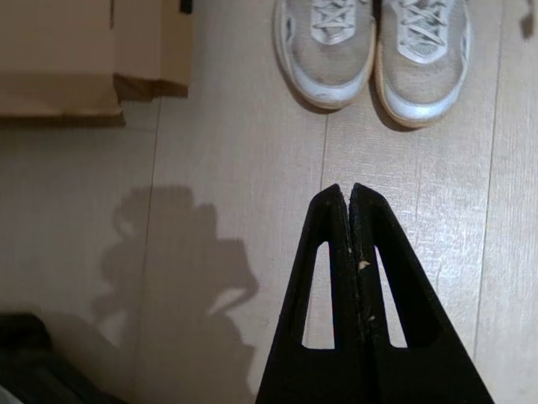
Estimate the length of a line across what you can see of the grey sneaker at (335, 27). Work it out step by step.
Actual size ≈ 12.0 cm
Endpoints: (273, 27), (374, 27)
Size in the image = 374 - 273 = 101 px
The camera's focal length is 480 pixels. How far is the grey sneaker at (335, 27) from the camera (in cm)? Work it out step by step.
Depth = focal length × actual size / size in the image = 480 × 12.0 / 101 = 57.0 cm
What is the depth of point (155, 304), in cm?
58.6
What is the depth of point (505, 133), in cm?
58.6
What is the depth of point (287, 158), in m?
0.588
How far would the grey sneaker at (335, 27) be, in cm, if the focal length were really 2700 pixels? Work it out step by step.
Depth = focal length × actual size / size in the image = 2700 × 12.0 / 101 = 320.8 cm
